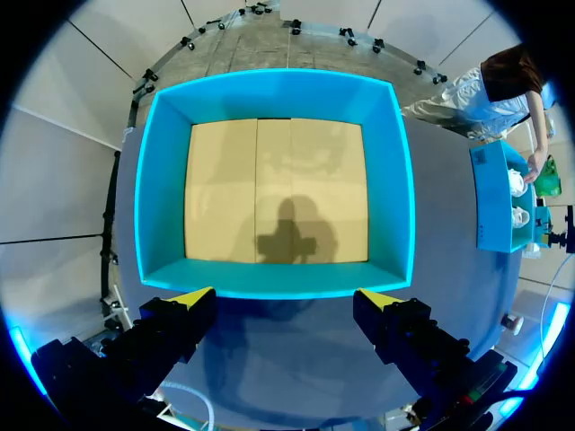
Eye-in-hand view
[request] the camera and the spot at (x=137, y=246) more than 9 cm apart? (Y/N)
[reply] Y
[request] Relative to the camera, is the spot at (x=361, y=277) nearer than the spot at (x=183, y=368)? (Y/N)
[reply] Y
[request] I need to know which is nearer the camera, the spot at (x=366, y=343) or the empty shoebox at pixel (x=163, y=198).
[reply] The empty shoebox at pixel (x=163, y=198)
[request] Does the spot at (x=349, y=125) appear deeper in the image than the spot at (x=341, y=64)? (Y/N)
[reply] N
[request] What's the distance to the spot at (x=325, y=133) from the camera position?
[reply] 33.7 cm
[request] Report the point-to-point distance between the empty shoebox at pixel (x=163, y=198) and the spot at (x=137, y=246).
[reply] 9.5 cm
